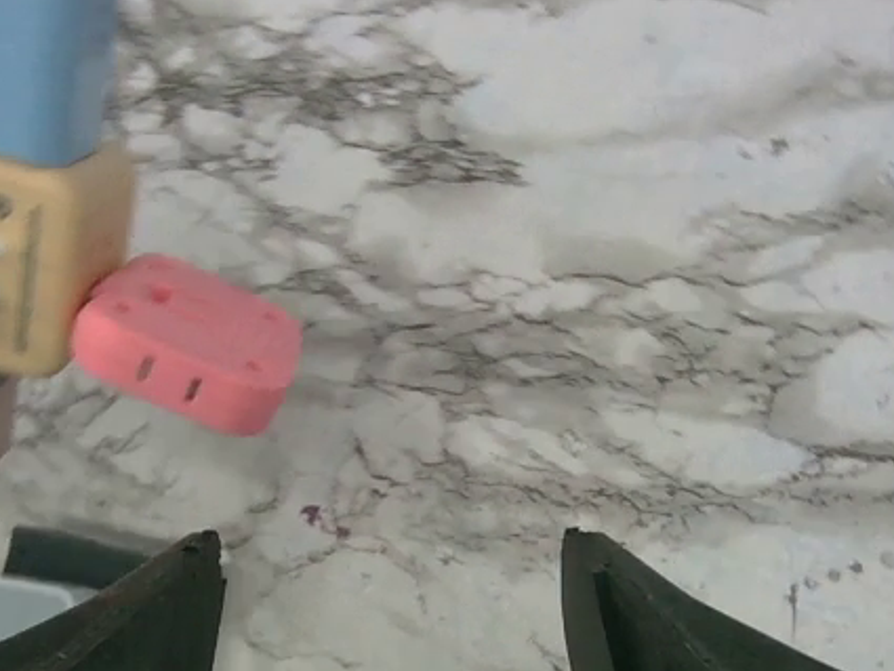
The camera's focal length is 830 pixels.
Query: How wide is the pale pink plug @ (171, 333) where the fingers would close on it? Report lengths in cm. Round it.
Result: It measures about 6 cm.
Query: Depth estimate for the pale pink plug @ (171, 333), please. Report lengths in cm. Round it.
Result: I'd say 21 cm.
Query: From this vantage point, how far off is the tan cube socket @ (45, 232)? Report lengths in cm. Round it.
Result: Looks like 20 cm.
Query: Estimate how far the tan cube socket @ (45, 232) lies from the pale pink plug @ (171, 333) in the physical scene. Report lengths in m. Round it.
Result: It comes to 0.04 m.
